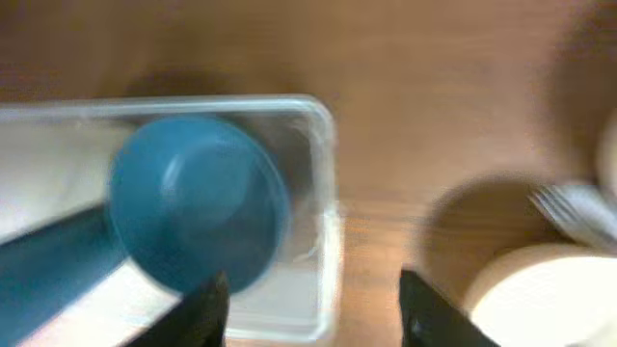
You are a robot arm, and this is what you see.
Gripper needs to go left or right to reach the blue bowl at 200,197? Relative to the gripper, the blue bowl at 200,197 is on the left.
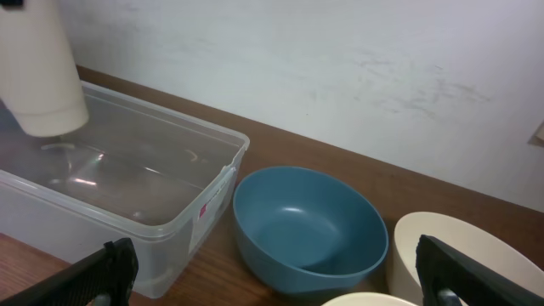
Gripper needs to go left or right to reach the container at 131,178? Relative to the gripper, the container at 131,178 is on the left.
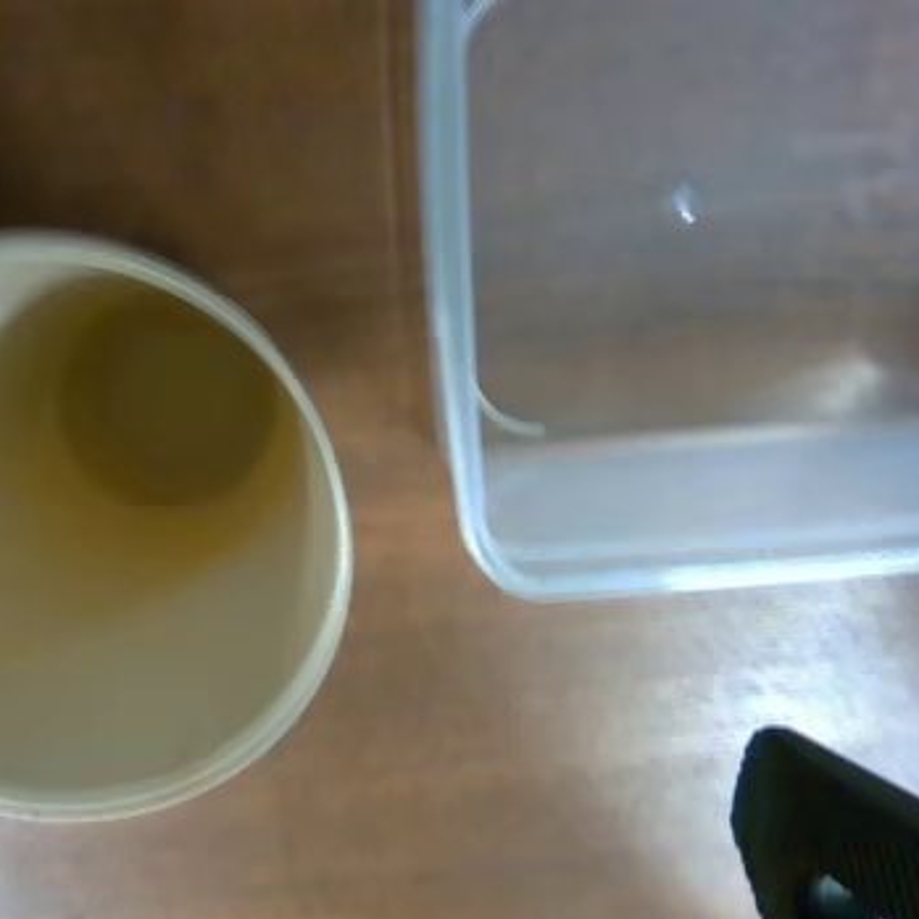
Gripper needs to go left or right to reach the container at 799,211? Relative to the gripper, the container at 799,211 is on the right.
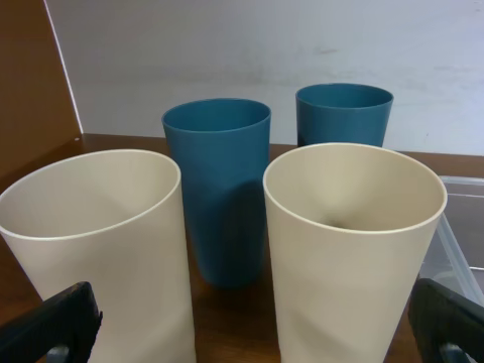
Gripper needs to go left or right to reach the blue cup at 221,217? Relative to the gripper, the blue cup at 221,217 is on the left.
